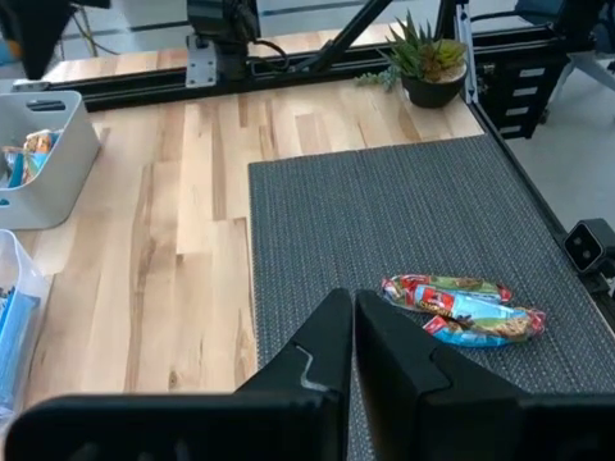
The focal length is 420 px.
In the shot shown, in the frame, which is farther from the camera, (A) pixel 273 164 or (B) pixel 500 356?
(A) pixel 273 164

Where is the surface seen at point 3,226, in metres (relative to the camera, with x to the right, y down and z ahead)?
(-0.389, -0.006, 0.532)

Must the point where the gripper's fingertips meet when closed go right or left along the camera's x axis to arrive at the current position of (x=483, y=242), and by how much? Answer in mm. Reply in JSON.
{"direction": "right", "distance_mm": 197}

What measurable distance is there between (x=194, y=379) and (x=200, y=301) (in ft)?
0.285

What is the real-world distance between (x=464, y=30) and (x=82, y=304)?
668 mm

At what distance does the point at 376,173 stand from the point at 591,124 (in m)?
1.800

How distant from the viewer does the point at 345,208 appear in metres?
0.534

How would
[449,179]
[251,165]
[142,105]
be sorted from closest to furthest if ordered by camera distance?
[449,179]
[251,165]
[142,105]

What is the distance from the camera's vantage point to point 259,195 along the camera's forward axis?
1.828ft

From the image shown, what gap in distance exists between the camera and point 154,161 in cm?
60.9

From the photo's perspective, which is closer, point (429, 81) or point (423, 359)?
point (423, 359)

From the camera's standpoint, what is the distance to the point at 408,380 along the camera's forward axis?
0.202ft

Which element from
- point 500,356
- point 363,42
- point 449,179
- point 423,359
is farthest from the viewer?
point 363,42

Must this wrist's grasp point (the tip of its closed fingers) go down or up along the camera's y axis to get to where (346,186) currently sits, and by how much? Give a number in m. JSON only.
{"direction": "up", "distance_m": 0.079}

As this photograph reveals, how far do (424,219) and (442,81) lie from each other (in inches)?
9.17

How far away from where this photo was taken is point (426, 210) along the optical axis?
1.723 ft

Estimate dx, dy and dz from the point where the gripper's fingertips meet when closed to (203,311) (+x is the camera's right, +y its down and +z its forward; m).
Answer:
(-0.126, 0.069, 0.344)

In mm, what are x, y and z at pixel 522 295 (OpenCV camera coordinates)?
(232, 70, 443)

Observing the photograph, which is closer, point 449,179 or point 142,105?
point 449,179

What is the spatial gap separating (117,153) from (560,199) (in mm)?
1598

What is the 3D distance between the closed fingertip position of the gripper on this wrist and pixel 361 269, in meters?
0.370

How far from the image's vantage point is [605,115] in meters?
1.886

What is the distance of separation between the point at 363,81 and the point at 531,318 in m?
0.475

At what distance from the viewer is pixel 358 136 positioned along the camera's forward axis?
2.037 ft

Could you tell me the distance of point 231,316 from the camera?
0.447 metres

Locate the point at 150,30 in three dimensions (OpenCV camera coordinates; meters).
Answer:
(-1.009, -1.288, 2.674)

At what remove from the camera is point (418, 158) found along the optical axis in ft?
1.921
